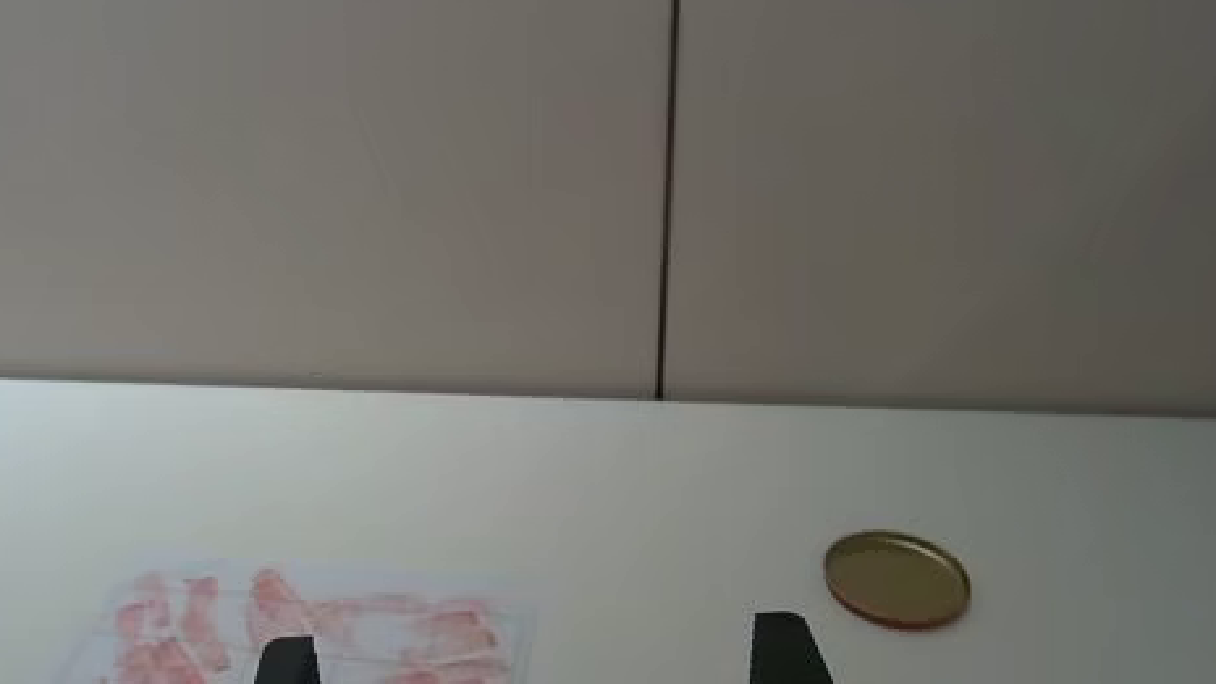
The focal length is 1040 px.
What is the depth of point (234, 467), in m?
0.58
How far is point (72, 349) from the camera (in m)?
0.68
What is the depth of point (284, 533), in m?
0.53
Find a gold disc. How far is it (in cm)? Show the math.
Pixel: (897, 580)
Edge pixels: (826, 556), (967, 603)
Span in the image = √((967 − 826)² + (603 − 556)²) = 149 px
Actual span ≈ 6.5 cm
Distance = focal length × actual span / span in the image = 1040 × 6.5 / 149 = 45.4 cm
